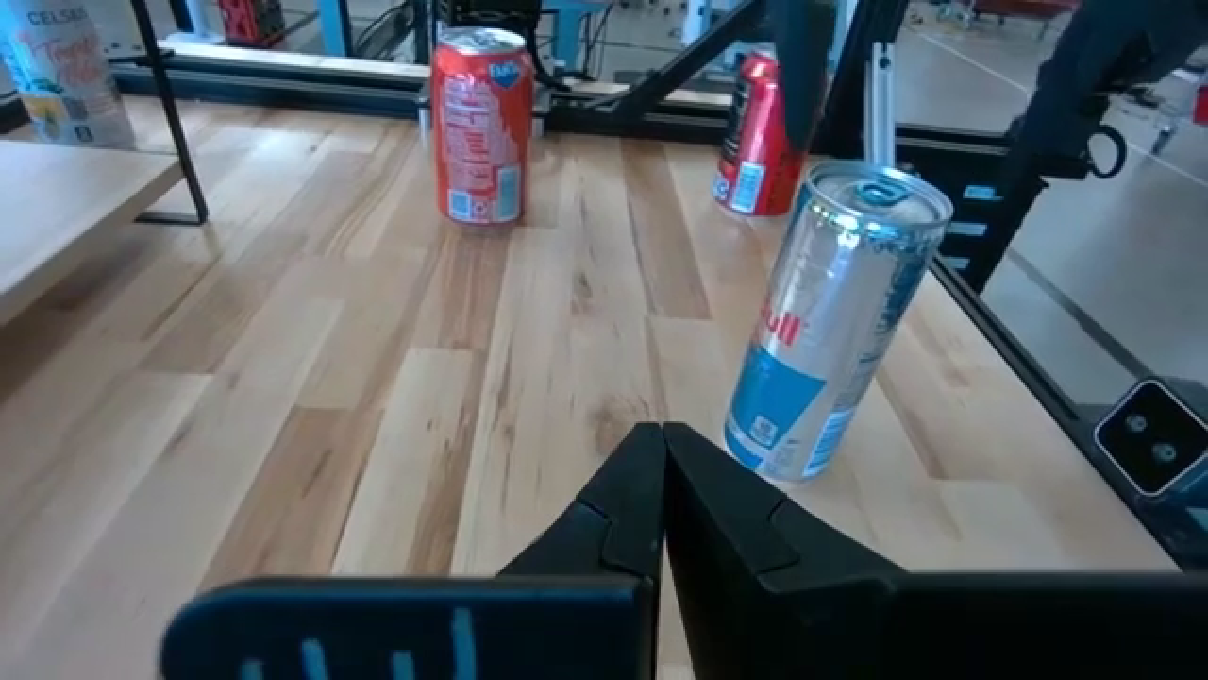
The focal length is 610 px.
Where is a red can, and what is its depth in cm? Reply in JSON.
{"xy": [480, 65], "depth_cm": 36.9}
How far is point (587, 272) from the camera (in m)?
0.41
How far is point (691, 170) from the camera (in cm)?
56.9
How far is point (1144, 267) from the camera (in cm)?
232.0
